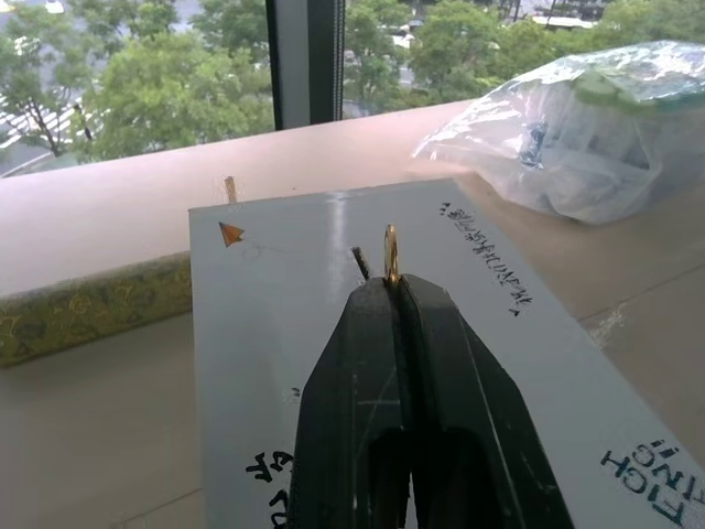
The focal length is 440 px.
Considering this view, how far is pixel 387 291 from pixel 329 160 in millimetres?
428

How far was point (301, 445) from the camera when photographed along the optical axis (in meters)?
0.06

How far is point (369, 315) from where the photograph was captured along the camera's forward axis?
0.08 m

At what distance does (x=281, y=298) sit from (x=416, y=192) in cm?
8.7

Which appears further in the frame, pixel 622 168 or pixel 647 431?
pixel 622 168

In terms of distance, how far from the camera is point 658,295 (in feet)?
1.20

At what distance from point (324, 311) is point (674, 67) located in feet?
1.59

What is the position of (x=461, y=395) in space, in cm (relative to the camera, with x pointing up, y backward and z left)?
(-1.9, -6.2, -1.5)

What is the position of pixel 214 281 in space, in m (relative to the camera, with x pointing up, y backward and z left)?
(-0.007, -0.151, 0.049)

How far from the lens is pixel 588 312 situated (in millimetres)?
351

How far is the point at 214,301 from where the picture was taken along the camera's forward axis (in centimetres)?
14.4

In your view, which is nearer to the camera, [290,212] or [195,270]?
[195,270]

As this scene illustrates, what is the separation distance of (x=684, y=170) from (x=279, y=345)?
484 mm

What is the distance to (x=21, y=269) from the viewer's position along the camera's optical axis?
1.152 feet

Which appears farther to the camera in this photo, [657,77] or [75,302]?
[657,77]

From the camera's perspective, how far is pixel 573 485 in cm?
11.1

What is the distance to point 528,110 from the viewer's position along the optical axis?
0.43 m
